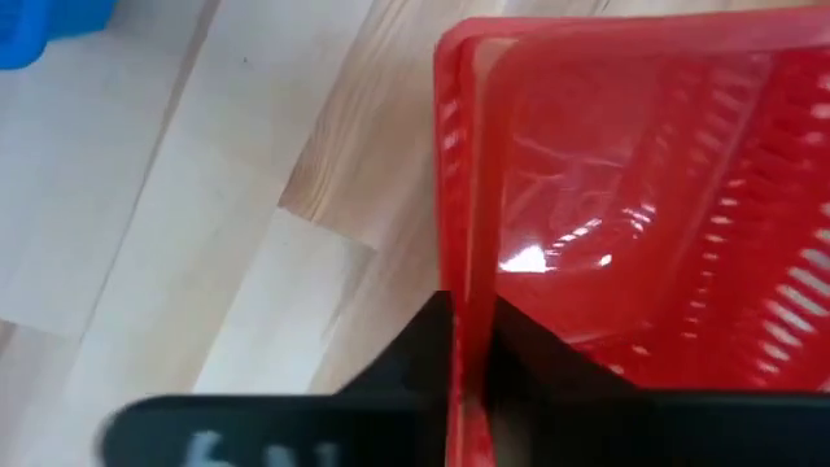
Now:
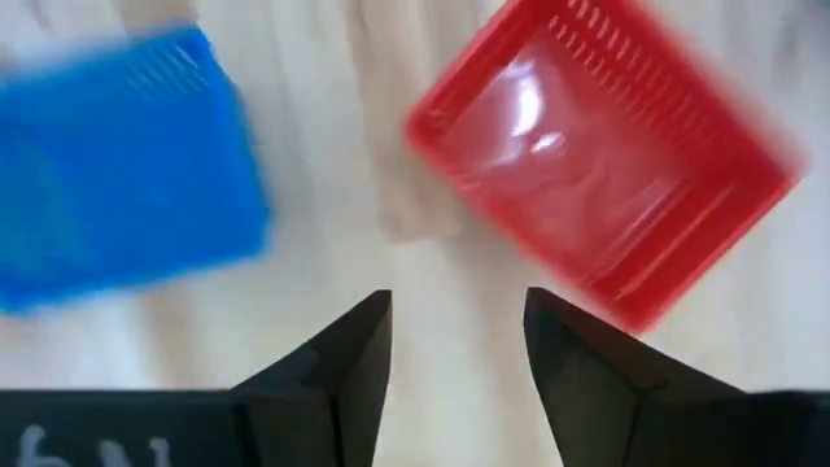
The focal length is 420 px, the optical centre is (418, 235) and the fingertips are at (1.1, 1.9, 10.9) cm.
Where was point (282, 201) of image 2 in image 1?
[125, 28]
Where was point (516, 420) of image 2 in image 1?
out of view
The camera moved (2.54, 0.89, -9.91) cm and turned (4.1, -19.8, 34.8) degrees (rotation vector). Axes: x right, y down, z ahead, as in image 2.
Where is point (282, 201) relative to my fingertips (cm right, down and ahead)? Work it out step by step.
In image 1: (125, 28)
Lens distortion: too large to triangulate
Depth ≈ 26.7 cm
Right of the camera = (x - centre x) × depth / focal length = (282 - 418) × 26.7 / 420 = -8.6 cm
Down from the camera = (y - centre y) × depth / focal length = (201 - 235) × 26.7 / 420 = -2.2 cm
Offset = (right, down, depth) - fingertips = (-8.6, -2.2, 26.7) - (1.1, 1.9, 10.9) = (-9.7, -4.1, 15.8) cm
Would closing now pinch that exact spot? no
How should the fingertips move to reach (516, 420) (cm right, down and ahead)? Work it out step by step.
In image 1: out of view, so can't triangulate
Depth ≈ 28.4 cm
Right of the camera = (x - centre x) × depth / focal length = (516 - 418) × 28.4 / 420 = 6.6 cm
Down from the camera = (y - centre y) × depth / focal length = (420 - 235) × 28.4 / 420 = 12.5 cm
Offset = (right, down, depth) - fingertips = (6.6, 12.5, 28.4) - (1.1, 1.9, 10.9) = (5.5, 10.6, 17.5) cm
Would closing now pinch that exact spot? no
